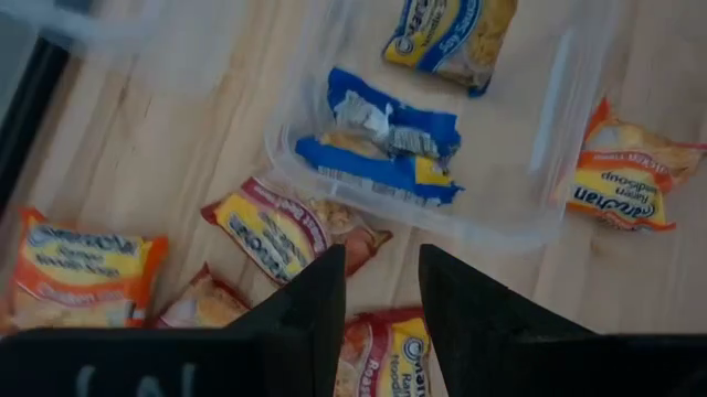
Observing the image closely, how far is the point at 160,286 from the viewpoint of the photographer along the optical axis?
0.332m

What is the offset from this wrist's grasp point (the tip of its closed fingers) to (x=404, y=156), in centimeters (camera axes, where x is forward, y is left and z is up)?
(13.0, -2.2, 5.0)

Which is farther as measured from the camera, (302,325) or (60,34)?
(60,34)

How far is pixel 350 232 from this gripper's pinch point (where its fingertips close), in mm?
214

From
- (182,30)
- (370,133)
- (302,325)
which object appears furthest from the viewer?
(182,30)

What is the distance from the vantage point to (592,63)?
389 mm

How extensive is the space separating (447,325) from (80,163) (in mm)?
389

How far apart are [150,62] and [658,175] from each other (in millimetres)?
501

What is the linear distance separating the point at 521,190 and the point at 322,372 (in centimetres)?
35.1

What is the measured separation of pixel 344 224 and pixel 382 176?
10.4cm

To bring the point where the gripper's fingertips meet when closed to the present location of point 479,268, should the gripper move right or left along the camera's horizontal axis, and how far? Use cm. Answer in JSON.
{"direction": "right", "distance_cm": 11.4}

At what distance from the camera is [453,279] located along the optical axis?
0.261 feet

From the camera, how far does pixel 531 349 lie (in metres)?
0.052

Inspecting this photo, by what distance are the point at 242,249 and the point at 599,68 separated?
42.1cm

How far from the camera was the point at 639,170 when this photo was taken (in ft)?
1.065

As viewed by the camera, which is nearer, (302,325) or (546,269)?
(302,325)

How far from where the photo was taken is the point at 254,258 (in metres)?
0.324

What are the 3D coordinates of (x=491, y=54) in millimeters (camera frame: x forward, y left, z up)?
(327, -124, 136)

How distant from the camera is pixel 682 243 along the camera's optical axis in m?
0.375

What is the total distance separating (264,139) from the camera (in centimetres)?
35.4

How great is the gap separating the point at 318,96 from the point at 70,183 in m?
0.252

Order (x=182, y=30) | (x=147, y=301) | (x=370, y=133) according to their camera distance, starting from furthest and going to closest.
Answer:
(x=182, y=30) > (x=147, y=301) > (x=370, y=133)

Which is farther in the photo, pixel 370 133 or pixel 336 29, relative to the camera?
pixel 336 29

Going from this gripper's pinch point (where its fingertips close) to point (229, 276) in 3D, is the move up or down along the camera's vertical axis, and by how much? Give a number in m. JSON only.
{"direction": "down", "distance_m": 0.051}

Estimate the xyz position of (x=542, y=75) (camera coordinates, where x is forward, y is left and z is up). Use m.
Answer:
(0.383, -0.201, 0.137)

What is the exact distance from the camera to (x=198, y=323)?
30.5cm

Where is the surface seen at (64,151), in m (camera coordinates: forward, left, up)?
(0.339, 0.279, 0.049)
